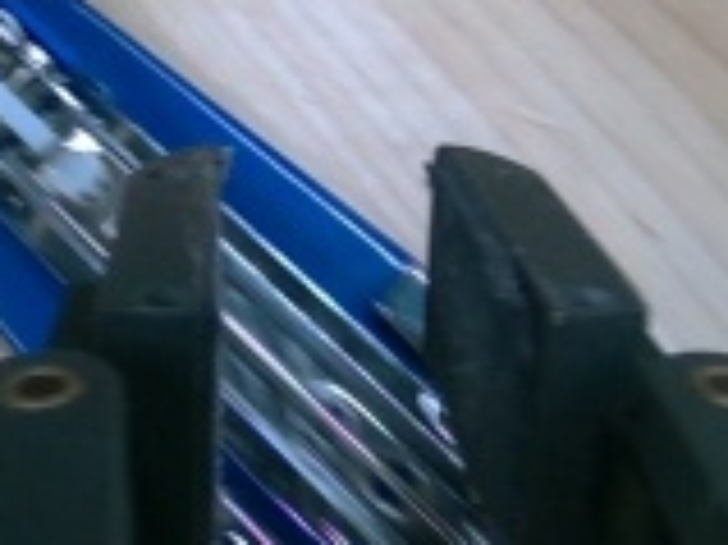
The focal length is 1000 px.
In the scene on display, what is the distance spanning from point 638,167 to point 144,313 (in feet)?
0.389

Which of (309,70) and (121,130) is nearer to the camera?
(121,130)

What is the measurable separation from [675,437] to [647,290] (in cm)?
10.6

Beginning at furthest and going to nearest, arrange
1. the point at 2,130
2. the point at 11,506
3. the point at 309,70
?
the point at 309,70
the point at 2,130
the point at 11,506

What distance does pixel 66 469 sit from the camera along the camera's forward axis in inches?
2.42

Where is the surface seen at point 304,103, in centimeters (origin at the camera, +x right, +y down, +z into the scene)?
(-1.1, -3.0, 17.5)

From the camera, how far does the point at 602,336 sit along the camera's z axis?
0.069m

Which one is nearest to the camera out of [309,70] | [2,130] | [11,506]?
[11,506]

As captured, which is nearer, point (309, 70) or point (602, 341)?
point (602, 341)

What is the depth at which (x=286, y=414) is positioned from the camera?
14.9 centimetres

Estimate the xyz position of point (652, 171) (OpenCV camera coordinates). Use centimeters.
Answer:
(4.8, -1.7, 17.2)

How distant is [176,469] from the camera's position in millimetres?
77

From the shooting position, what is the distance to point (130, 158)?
140 millimetres

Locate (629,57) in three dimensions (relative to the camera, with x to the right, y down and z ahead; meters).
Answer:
(0.046, -0.038, 0.177)

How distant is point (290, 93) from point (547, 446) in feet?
0.375

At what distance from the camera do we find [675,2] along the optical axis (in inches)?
7.06

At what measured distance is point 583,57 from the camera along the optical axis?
0.177 metres

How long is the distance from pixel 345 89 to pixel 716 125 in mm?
63

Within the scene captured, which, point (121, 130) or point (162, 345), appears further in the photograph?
point (121, 130)

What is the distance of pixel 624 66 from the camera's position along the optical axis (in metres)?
0.177

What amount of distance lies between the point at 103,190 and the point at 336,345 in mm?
42

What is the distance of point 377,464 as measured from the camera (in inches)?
5.77
